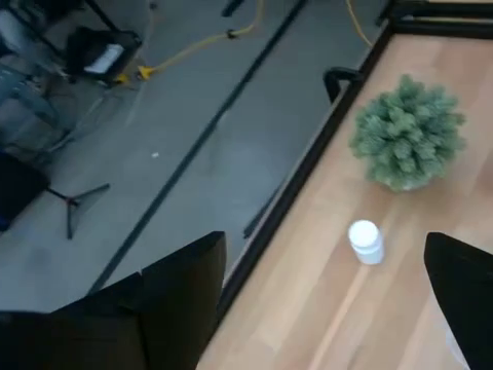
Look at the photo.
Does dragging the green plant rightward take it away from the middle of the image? yes
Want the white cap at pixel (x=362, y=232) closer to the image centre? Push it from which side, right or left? right
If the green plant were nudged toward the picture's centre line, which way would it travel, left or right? left
